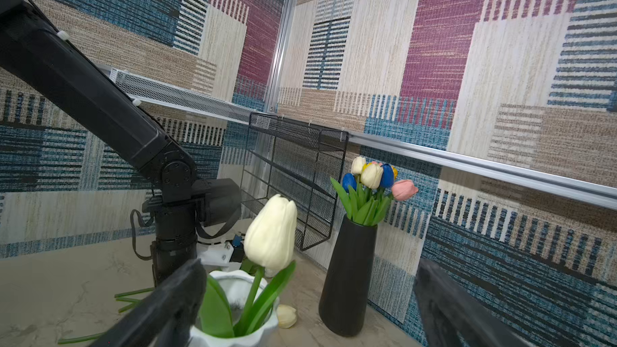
forward distance from the gripper tips along the gripper's axis to the black vase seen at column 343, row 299: 8.6 inches.
wrist-cam fingertip alignment to the black vase: Right by 2.8 inches, then down by 14.9 inches.
